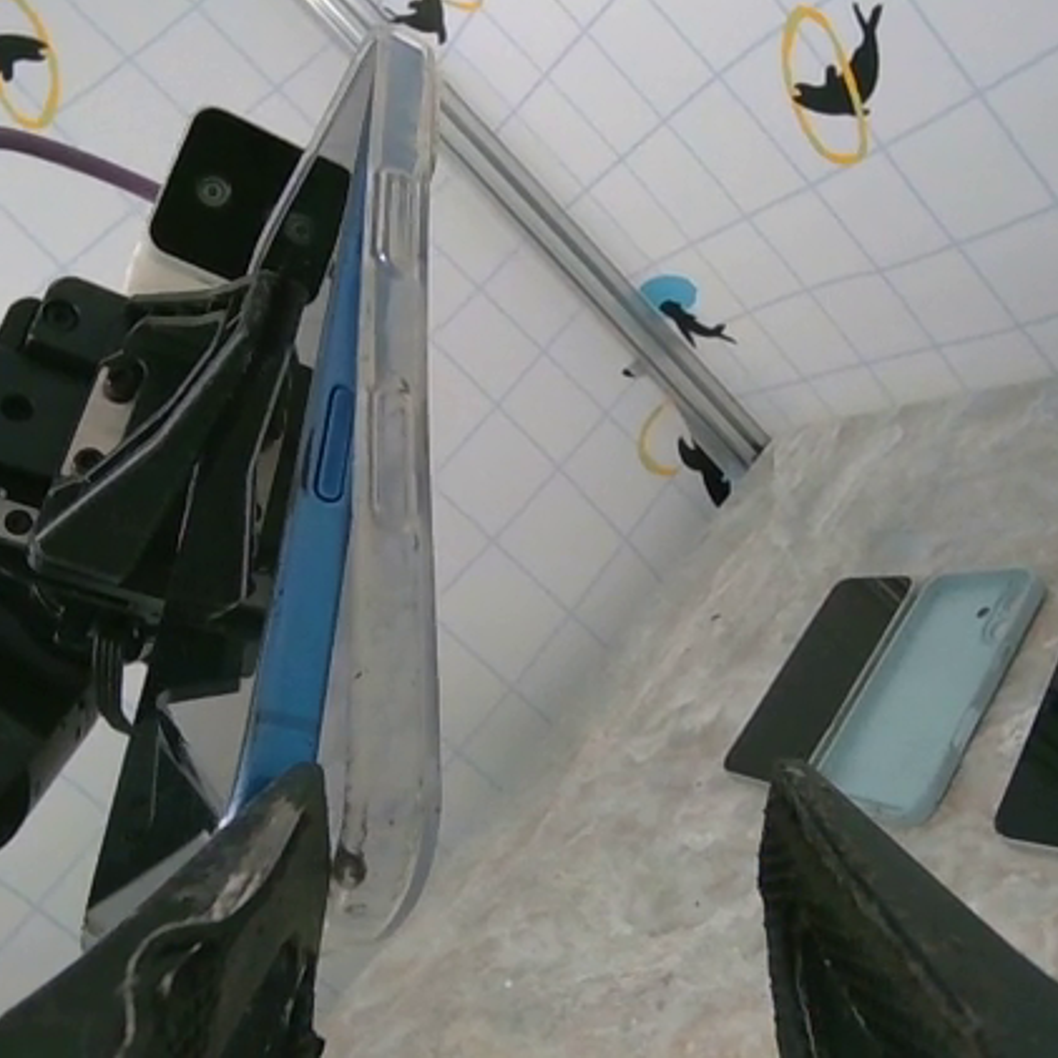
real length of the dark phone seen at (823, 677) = 0.146m
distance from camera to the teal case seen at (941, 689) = 0.493m
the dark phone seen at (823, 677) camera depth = 0.563m
